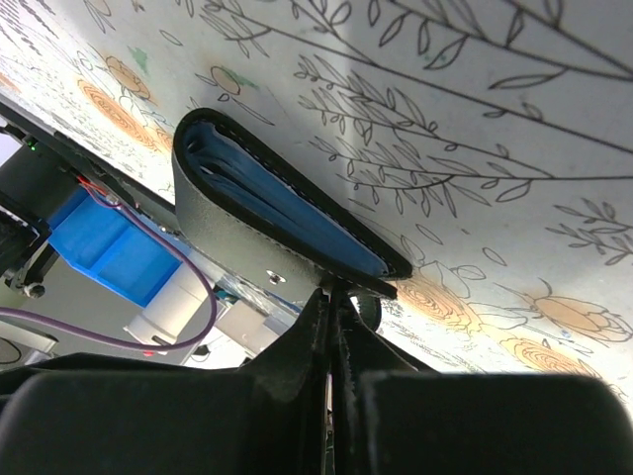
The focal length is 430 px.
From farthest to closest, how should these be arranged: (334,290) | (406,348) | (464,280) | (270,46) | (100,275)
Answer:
(100,275) → (406,348) → (334,290) → (464,280) → (270,46)

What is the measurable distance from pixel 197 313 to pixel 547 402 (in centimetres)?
85.5

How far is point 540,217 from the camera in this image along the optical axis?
0.067 meters

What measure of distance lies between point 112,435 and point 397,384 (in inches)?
0.85

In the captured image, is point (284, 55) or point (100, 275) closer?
point (284, 55)

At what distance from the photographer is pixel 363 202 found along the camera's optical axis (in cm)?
10.5

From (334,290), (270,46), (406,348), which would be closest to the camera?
(270,46)

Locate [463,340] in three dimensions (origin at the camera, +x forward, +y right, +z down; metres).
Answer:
(0.151, 0.053, 0.037)

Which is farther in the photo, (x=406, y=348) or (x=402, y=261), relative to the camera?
(x=406, y=348)

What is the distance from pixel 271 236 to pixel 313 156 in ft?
0.105

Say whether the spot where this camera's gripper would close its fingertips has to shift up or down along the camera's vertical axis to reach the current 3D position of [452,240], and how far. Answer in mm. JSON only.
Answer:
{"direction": "up", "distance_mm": 19}

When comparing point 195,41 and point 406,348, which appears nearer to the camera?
point 195,41

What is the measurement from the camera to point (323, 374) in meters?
0.080

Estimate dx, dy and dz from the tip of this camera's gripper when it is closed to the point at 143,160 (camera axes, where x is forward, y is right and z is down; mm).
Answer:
(87, -99, -62)

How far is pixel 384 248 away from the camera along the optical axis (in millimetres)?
119

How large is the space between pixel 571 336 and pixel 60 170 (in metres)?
0.467

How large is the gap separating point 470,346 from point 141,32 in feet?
0.461

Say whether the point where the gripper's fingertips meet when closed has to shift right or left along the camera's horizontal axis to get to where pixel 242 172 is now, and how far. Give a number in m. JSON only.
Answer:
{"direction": "left", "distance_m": 0.025}

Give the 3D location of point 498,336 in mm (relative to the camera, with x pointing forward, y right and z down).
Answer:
(126, 55, 30)

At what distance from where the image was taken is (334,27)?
0.200 ft

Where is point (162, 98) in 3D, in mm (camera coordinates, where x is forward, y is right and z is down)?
(132, -47, -42)

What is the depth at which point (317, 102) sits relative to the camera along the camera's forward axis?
0.080 m

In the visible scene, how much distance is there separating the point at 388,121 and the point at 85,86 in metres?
0.154

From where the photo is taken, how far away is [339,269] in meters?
0.124

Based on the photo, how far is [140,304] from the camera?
82.8 cm

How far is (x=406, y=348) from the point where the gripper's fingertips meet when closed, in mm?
99

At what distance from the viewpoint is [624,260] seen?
63 mm
